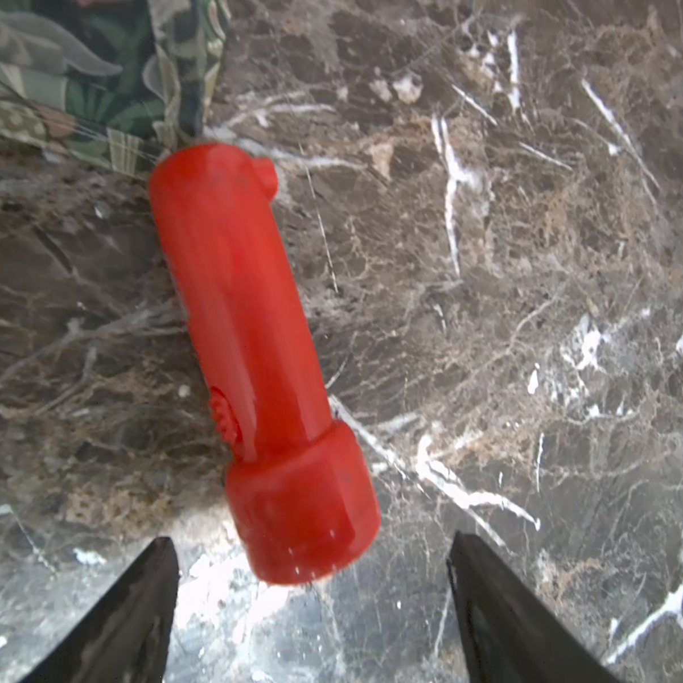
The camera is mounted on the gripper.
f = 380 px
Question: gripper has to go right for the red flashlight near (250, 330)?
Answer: No

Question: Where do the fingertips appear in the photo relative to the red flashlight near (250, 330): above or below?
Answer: Below

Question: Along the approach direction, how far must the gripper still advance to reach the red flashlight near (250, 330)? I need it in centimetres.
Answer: 3.8

